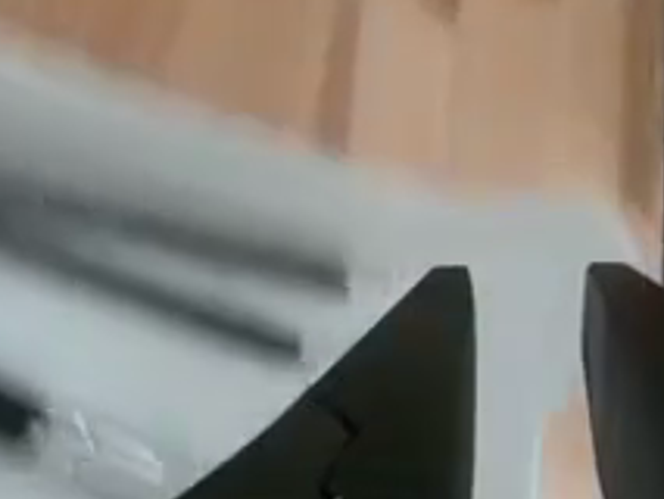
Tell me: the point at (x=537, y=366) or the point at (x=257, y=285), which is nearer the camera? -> point at (x=257, y=285)
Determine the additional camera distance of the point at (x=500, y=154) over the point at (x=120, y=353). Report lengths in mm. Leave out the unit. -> 73
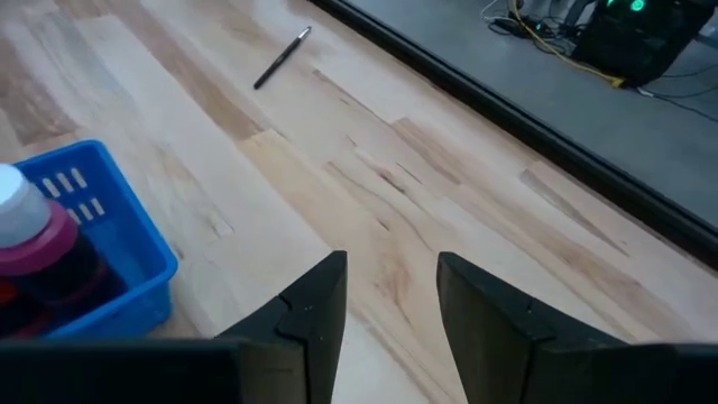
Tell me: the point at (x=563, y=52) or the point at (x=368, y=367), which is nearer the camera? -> point at (x=368, y=367)
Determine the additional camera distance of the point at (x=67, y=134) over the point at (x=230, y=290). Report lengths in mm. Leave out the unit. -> 64
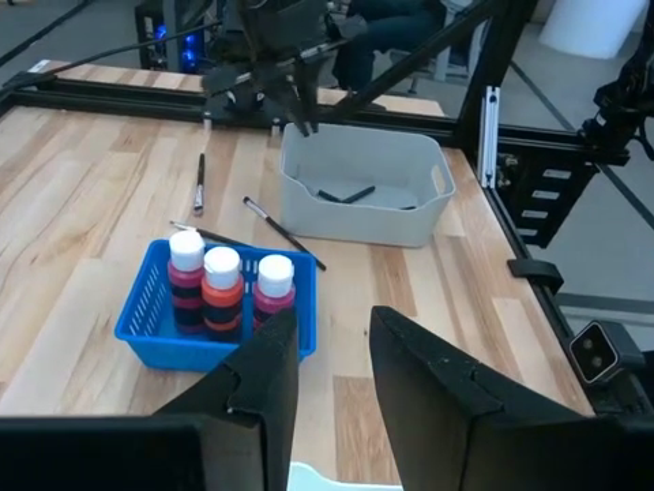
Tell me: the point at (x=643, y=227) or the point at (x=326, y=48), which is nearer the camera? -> point at (x=326, y=48)
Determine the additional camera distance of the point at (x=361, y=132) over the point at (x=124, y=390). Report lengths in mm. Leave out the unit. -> 225
